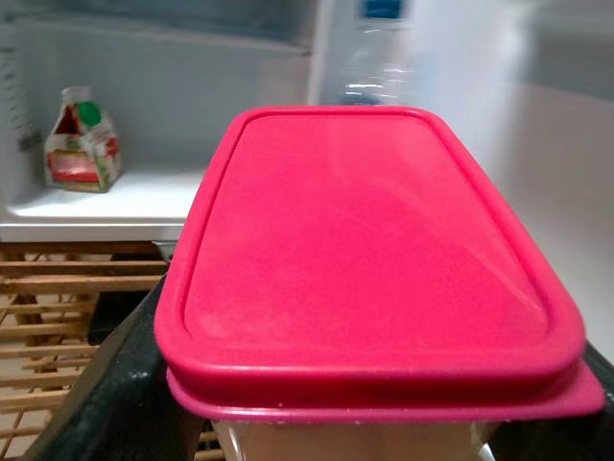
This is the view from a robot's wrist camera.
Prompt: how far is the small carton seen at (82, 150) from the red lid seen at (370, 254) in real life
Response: approximately 49.5cm

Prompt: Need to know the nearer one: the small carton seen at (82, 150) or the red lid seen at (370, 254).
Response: the red lid

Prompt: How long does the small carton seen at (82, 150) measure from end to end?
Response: approximately 12.4cm

